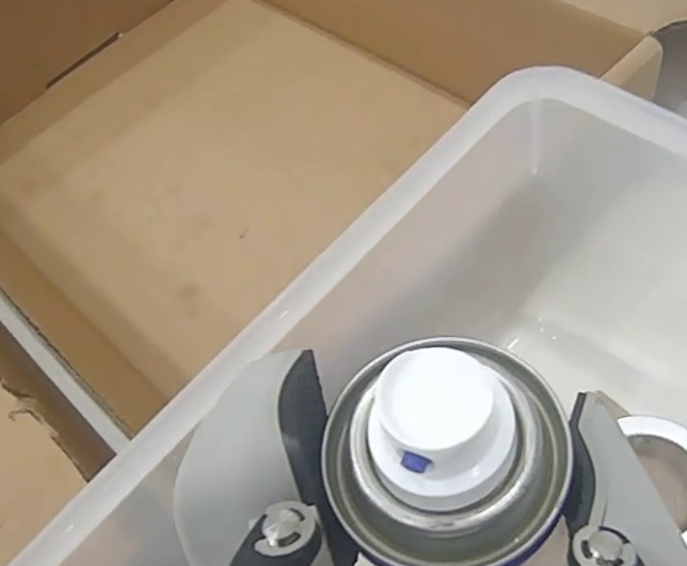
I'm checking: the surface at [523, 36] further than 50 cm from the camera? nope
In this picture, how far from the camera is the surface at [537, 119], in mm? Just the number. 165
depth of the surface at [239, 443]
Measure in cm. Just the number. 10.7
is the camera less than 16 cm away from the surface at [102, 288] nope
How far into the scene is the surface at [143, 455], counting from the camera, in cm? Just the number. 12.6
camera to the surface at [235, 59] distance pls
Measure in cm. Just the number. 37.5
